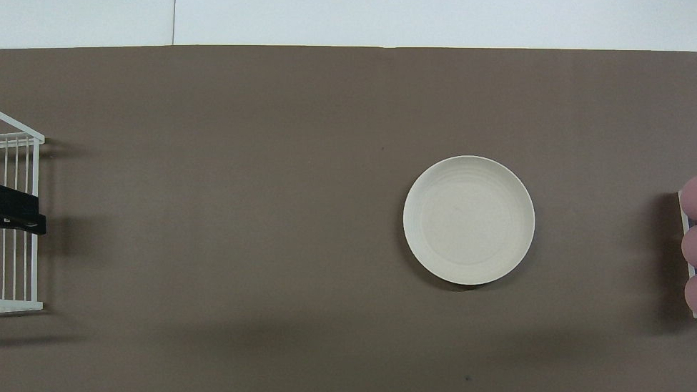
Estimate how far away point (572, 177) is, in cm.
87.7
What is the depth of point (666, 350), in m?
0.841
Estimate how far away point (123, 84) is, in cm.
89.0
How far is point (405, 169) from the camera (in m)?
0.876
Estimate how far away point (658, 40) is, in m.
0.904
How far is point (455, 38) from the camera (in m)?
0.902
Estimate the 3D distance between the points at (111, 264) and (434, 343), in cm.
57.6
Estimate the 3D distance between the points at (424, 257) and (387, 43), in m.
0.403
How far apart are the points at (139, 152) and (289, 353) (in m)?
0.451
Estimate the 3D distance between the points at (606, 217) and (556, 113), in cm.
20.8
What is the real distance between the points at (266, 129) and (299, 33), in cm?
19.3
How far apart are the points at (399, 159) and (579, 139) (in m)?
0.325
